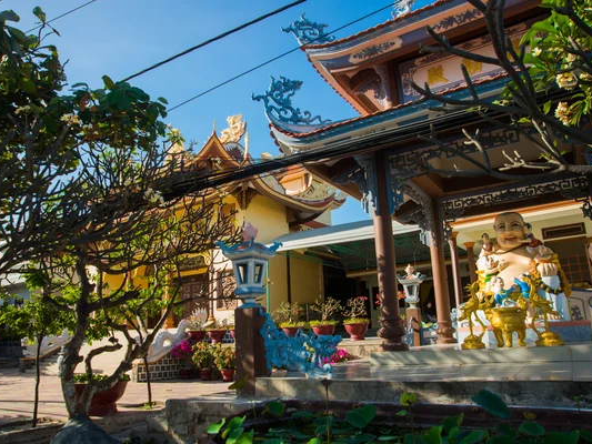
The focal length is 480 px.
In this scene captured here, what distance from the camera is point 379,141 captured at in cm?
650

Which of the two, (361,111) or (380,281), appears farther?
(361,111)

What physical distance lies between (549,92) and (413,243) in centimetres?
1063

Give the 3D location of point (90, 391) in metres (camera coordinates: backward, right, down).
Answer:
(-5.47, -2.38, 1.96)

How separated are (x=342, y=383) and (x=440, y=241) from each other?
6077mm

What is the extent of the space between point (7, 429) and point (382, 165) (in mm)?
7046

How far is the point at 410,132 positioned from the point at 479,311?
3163 mm

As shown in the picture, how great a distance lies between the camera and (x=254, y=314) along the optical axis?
5.66 meters

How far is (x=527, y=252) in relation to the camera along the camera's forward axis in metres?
6.98

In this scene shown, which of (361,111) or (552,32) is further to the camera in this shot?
(361,111)

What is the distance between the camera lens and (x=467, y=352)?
20.6ft

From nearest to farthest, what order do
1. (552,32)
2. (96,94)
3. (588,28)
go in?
(588,28) → (552,32) → (96,94)

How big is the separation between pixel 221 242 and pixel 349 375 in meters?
2.27

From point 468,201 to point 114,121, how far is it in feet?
25.5

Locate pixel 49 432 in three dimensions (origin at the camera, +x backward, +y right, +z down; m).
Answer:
(-6.95, -3.64, 3.11)

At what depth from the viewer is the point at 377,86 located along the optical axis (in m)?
9.69

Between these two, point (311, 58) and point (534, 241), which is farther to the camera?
point (311, 58)

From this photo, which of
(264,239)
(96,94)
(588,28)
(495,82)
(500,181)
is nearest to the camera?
(588,28)

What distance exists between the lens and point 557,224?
14.5 meters

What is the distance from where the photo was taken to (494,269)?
7.03 metres

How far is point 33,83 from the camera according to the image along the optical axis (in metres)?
3.53

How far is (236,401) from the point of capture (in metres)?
4.95

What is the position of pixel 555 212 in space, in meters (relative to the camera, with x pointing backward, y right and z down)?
(-13.62, 7.31, -0.27)
